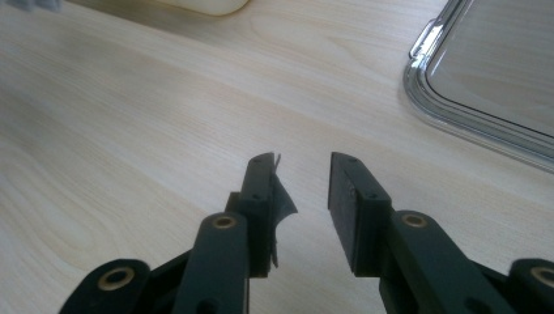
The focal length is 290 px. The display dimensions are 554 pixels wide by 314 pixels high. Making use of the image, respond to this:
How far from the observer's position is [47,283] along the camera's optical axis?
151mm

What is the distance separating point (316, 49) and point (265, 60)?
3.7 centimetres

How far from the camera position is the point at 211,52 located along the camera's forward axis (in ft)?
0.714

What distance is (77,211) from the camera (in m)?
0.169

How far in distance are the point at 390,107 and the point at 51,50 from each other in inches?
11.39

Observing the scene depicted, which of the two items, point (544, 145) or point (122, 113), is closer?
point (544, 145)

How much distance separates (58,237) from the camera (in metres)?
0.163

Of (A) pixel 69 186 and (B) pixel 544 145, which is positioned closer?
(B) pixel 544 145

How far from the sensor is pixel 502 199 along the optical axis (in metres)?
0.134

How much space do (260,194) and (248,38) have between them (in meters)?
0.175

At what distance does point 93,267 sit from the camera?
151 millimetres

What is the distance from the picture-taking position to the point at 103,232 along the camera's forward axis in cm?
16.0

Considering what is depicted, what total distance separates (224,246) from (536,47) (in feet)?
0.724

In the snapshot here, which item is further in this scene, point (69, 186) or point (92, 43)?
point (92, 43)

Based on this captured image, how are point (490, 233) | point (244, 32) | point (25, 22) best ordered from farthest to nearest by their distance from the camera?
point (25, 22), point (244, 32), point (490, 233)

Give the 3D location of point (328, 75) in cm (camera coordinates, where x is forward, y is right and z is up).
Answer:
(18.9, 3.5, 5.4)

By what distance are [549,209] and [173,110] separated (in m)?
0.214

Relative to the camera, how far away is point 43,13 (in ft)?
0.934

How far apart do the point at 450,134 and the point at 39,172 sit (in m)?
0.256

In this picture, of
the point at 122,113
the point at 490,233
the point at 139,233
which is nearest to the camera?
the point at 490,233

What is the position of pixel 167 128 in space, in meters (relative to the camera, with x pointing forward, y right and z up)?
(0.189, -0.072, 0.019)

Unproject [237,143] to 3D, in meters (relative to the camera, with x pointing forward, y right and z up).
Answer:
(0.174, -0.024, 0.008)

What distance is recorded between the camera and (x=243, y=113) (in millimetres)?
184
